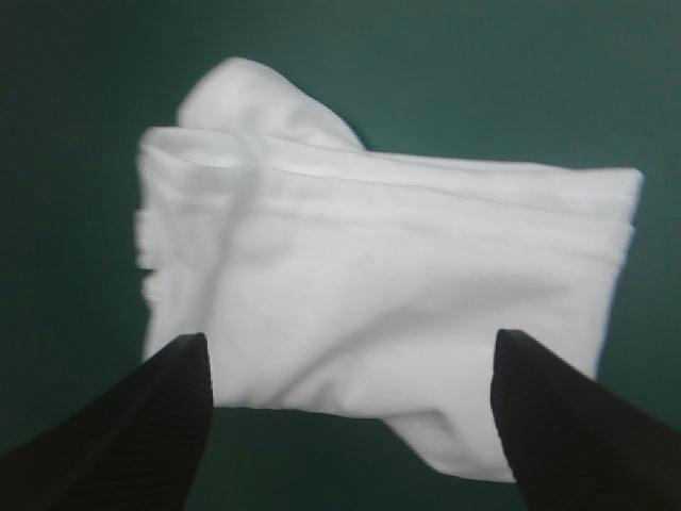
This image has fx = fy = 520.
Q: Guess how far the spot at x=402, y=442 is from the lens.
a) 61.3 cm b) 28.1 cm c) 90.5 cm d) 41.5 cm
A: b
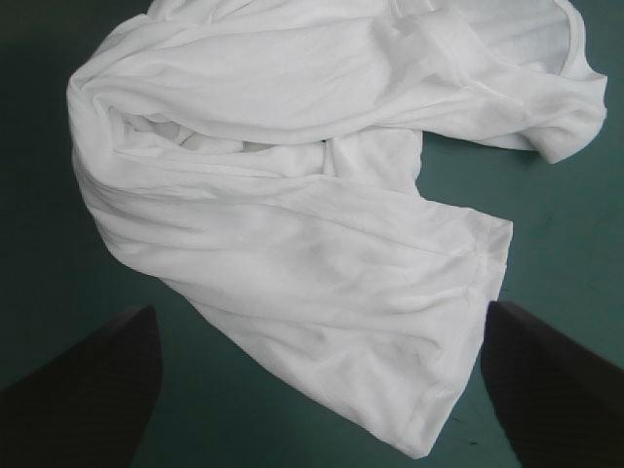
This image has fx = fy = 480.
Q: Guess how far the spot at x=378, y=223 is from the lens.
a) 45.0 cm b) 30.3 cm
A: b
